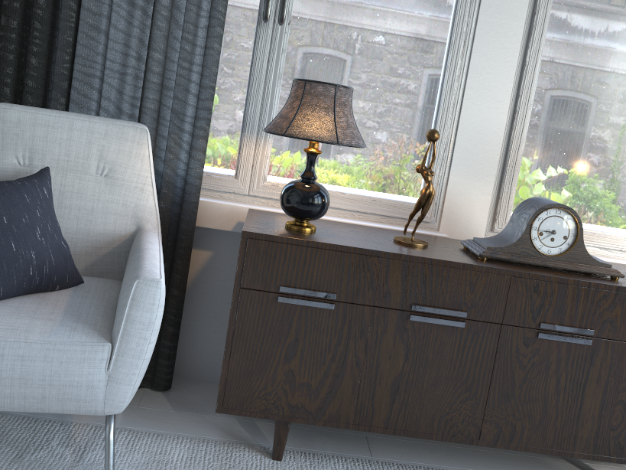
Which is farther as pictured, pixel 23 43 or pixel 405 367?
pixel 23 43

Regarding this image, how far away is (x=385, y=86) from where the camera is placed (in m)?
2.15

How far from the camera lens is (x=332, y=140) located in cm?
167

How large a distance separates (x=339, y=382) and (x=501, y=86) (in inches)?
42.2

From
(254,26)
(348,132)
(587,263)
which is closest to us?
(348,132)

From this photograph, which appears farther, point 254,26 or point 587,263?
point 254,26

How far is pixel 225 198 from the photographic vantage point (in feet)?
7.14

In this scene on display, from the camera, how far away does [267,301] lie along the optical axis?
173 centimetres

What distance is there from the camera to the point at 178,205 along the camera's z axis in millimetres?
2056

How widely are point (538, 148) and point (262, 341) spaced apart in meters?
1.13

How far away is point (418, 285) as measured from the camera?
174 cm

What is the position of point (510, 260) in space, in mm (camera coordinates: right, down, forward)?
(526, 67, 1805)

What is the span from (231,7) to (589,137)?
124cm

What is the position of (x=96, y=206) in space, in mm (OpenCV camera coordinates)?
(-595, -79, 1864)

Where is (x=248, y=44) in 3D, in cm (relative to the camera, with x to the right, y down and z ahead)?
(-20, -60, 210)

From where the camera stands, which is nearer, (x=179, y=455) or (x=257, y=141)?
(x=179, y=455)

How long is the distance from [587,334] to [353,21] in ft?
3.77

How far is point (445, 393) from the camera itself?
1800 mm

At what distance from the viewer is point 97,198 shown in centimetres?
186

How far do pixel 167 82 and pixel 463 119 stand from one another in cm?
93

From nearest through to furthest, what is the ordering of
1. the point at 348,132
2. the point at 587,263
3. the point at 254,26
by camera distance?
the point at 348,132
the point at 587,263
the point at 254,26

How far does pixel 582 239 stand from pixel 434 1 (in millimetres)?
874

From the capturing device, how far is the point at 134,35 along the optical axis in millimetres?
1902
